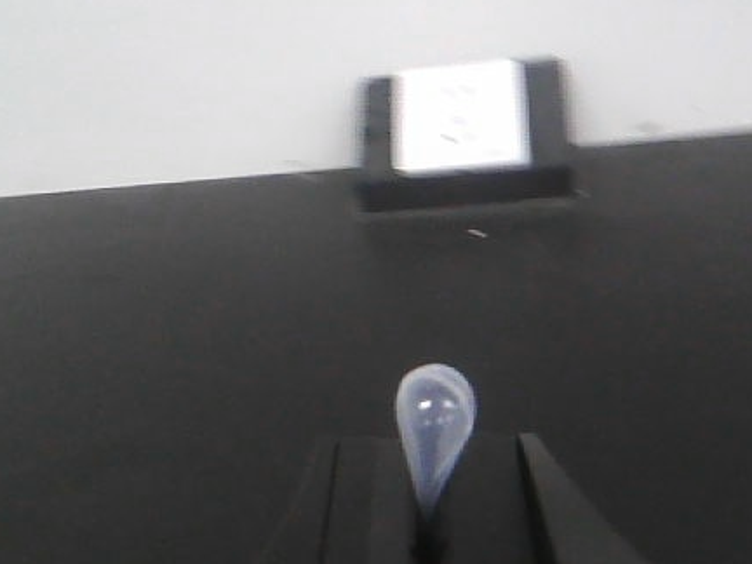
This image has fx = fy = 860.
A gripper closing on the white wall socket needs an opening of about 9.1 cm.
